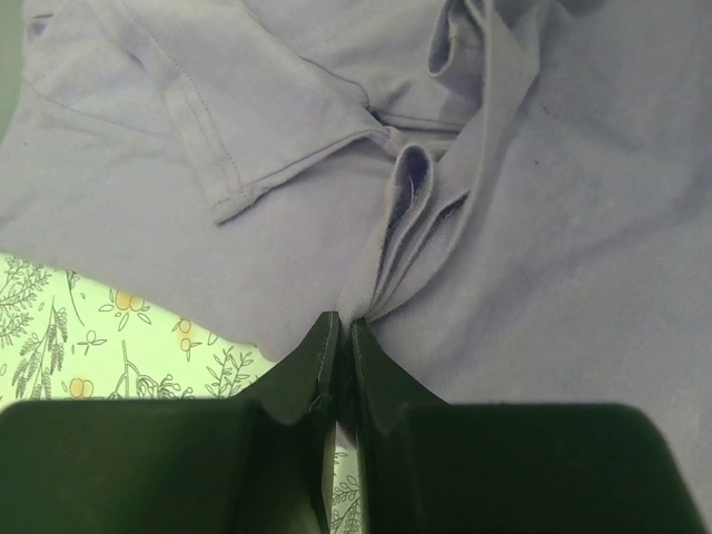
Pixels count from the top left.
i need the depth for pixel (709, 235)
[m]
0.140 m
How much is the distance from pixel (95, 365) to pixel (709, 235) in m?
0.277 m
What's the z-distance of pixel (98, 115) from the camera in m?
0.241 m
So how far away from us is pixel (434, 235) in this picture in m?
0.158 m
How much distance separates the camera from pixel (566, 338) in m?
0.149 m
